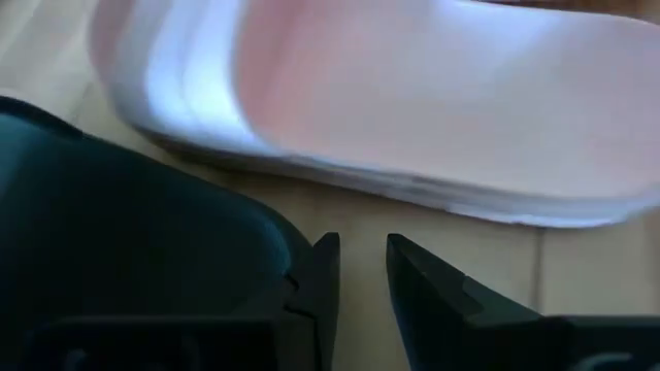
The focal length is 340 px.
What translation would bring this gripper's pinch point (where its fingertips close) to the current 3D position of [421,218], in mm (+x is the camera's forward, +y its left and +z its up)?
(20, -24, 7)

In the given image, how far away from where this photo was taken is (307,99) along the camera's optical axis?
126mm

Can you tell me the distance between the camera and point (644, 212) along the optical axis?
0.117 meters

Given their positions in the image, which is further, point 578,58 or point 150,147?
point 150,147

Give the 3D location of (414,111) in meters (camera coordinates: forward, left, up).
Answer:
(0.120, -0.029, 0.027)

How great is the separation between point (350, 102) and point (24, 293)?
0.460 feet

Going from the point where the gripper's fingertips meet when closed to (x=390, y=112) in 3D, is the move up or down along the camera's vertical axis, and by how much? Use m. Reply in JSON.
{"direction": "up", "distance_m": 0.046}

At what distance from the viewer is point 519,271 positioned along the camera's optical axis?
0.384ft

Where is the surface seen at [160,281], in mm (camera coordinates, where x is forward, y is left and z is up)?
(118, 61, -33)

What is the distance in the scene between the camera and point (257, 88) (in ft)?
0.393

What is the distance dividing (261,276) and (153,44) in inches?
3.50

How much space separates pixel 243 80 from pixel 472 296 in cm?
9.4

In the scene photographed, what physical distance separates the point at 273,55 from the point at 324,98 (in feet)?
0.085

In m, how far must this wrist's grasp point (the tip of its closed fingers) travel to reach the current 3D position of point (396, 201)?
0.031

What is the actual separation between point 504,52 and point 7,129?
20.6 cm

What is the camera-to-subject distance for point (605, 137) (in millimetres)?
104

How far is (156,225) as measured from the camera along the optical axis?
123mm

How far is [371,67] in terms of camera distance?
12.9 cm

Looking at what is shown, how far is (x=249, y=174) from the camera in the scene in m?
0.147

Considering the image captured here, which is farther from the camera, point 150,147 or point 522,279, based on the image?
point 150,147

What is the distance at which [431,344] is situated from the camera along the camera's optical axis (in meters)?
0.068

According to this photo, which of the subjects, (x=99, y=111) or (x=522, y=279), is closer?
(x=522, y=279)

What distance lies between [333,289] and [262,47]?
89 mm

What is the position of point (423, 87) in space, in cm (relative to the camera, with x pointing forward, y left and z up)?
(12.3, -3.3, 3.7)

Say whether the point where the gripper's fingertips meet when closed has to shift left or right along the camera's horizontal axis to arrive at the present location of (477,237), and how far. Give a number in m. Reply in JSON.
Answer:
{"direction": "right", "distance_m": 0.044}
